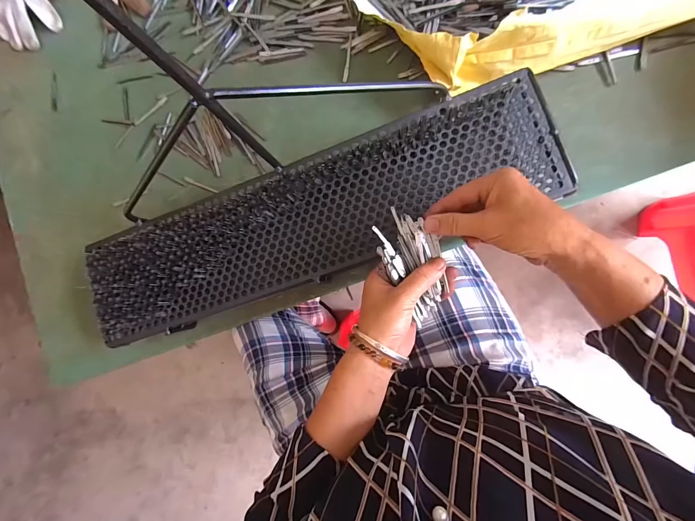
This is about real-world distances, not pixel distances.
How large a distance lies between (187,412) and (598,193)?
1.330m

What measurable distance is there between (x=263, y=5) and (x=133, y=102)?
0.850ft

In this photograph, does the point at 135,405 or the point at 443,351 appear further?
the point at 135,405

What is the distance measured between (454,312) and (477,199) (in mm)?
195

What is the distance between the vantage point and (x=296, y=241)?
389 millimetres

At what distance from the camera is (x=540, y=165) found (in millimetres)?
343

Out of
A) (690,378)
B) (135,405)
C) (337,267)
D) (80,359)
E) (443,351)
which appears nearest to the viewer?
(690,378)

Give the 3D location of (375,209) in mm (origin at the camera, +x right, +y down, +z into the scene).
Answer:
(33, -59, 371)

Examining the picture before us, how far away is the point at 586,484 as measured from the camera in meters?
0.195

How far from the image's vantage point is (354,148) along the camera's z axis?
0.366m

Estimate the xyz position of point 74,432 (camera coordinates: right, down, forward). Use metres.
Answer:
(-1.103, 0.693, 1.285)

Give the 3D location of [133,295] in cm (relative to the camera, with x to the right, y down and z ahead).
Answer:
(-27.7, 4.5, 41.2)

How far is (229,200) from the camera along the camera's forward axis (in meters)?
0.394

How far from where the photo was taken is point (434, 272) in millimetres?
306

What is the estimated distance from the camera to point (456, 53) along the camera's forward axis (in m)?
0.363

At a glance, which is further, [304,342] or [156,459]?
[156,459]

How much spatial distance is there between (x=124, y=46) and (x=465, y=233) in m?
0.613

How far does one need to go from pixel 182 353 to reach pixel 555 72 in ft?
4.115

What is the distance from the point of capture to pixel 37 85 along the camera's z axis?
1.769 feet

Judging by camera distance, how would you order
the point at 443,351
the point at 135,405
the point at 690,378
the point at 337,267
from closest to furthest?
the point at 690,378, the point at 337,267, the point at 443,351, the point at 135,405

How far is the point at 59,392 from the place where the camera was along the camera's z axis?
1.166 meters

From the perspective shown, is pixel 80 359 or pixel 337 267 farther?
pixel 80 359

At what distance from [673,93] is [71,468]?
206.1 centimetres
